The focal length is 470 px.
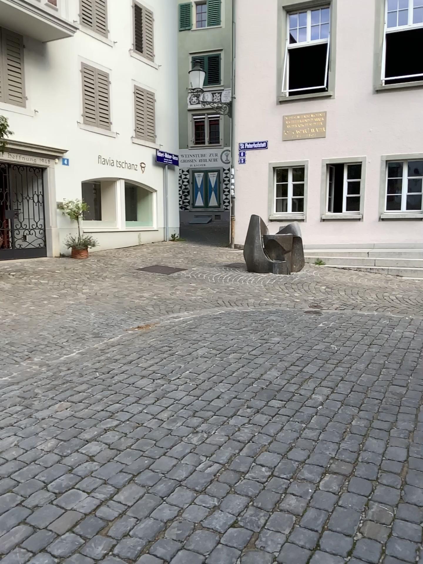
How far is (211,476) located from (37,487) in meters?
0.89

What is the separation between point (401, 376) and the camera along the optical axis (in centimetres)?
393

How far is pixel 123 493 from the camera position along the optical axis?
231cm

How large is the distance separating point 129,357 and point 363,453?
244 cm

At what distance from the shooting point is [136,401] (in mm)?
3445

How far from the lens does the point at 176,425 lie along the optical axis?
3055 mm

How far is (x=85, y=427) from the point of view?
3029 mm

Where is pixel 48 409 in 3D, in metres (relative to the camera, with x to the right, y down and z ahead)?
(-1.15, 0.91, 3.29)

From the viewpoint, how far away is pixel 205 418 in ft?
10.3

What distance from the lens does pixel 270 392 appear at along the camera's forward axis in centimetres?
361

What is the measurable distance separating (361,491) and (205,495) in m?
0.79

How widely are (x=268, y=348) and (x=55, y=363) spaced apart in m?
2.07

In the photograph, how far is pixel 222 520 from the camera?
212 cm

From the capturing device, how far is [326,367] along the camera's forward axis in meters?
4.17

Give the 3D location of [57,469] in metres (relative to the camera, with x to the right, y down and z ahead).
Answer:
(-0.84, 1.03, 2.54)

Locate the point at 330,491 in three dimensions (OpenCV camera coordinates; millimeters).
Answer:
(592, 1057, 2346)
